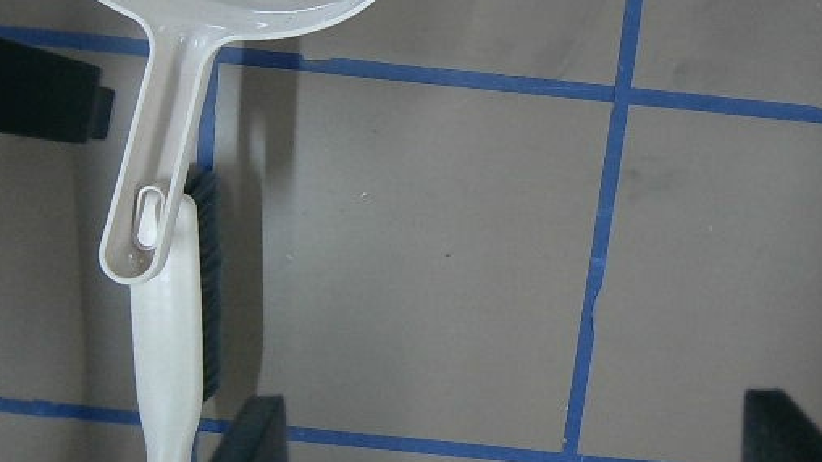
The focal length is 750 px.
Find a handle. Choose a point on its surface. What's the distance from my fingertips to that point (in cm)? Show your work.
Where the fingertips would meet: pixel (513, 416), depth ≈ 16.0 cm
Handle: pixel (150, 181), depth ≈ 37.2 cm
Forward = object depth - fingertip depth = 37.2 - 16.0 = 21.2 cm
Right of the fingertips ≈ -16.6 cm
Down from the fingertips ≈ -3.7 cm
Distance = √(forward² + right² + down²) = √(21.2² + (-16.6)² + (-3.7)²) = 27.2 cm
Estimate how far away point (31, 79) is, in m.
0.282
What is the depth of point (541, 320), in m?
0.467
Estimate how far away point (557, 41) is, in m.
0.438
